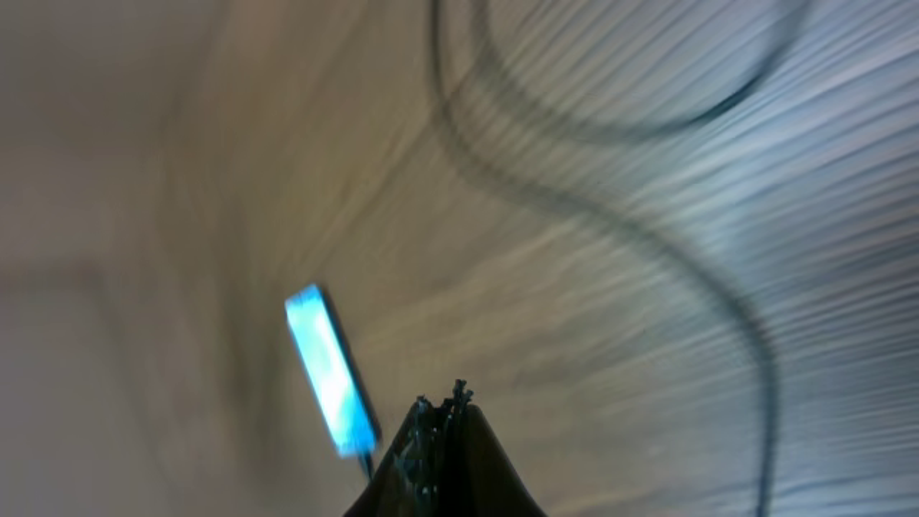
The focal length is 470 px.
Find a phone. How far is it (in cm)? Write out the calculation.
Location: (352, 425)
Endpoints: (300, 292), (363, 454)
Apparent span = √((363 - 300)² + (454 - 292)²) = 174 px
Real span ≈ 17.0 cm
Depth = focal length · real span / apparent span = 470 · 17.0 / 174 = 45.9 cm
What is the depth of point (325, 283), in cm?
44.5
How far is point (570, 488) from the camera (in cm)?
30.9
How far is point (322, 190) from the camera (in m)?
0.424
